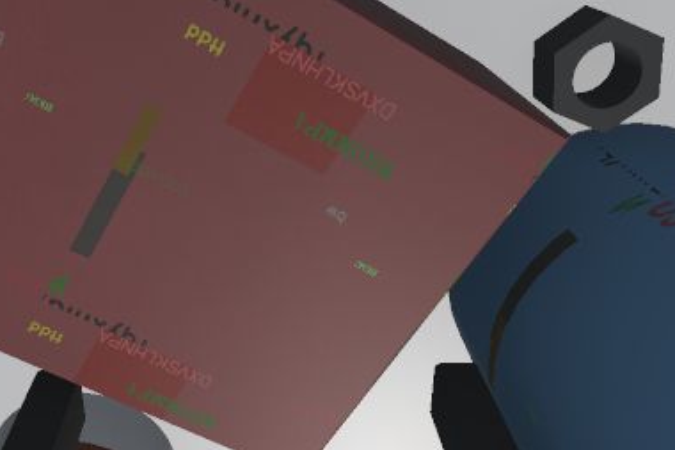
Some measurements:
how far ahead along the gripper direction is the nut
[inches]

about 1.1 inches

Guess how far the box at pixel x=158, y=143 is from the lens. [inches]

about 3.6 inches

Check the distance from my fingertips to the can. [inches]

about 2.5 inches

In its own camera frame, must the tool tip rise or drop to point straight at the nut?

up

In tool terms, how much left/right and up/down until the tool tip points at the box at pixel x=158, y=143? [inches]

0.5 inches to the left; 1.9 inches up

Is the spot at x=95, y=449 positioned less than 1 inch from the arm's fingertips? (Y/N)

N

Measure the sideways offset of the nut from the jaws. [inches]

2.7 inches to the right

